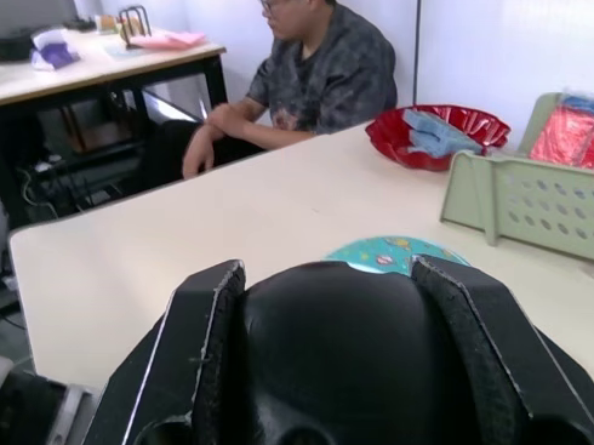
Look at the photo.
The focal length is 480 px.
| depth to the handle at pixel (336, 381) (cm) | 6.6 |
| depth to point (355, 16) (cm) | 126.2 |
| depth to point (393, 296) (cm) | 8.0 |
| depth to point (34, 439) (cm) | 29.9 |
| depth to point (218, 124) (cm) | 145.0 |
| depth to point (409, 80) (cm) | 118.9 |
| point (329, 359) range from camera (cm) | 6.9 |
